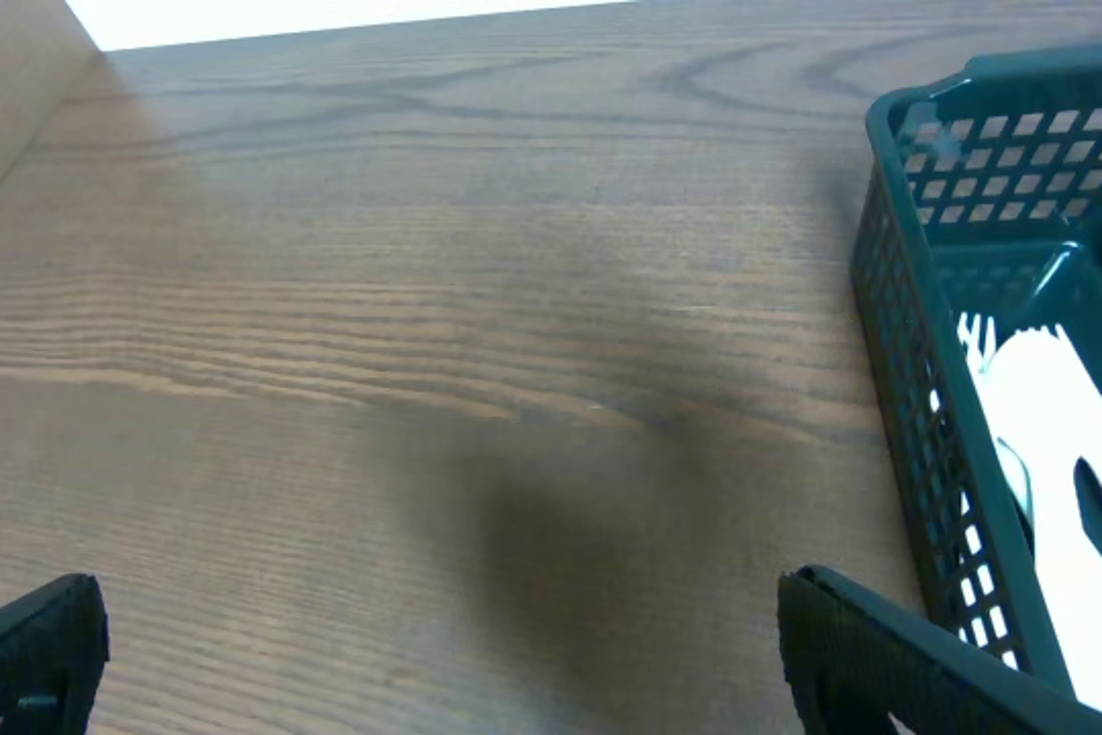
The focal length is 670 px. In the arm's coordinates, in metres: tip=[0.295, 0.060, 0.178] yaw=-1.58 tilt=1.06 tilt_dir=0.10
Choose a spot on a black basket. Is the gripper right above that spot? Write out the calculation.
Black basket: pixel (988, 186)
Where the gripper would land: (552, 733)
Offset right in the picture ≈ 0.214 m
Offset up in the picture ≈ 0.207 m
Picture right, in the arm's axes = (cos(yaw), sin(yaw)) = (cos(-1.58), sin(-1.58)) = (-0.009, -1.000)
Picture up, in the arm's axes = (-sin(yaw), cos(yaw)) = (1.000, -0.009)
Move = offset right * picture right + offset up * picture up = 0.214 * (-0.009, -1.000) + 0.207 * (1.000, -0.009) = (0.205, -0.216) m
Target = tip + move = (0.295, 0.060) + (0.205, -0.216) = (0.500, -0.156) m
Length of the move = sqrt(0.205^2 + (-0.216)^2) = 0.298 m
Lined up (within 0.02 m)? 0.298 >= 0.02, so no
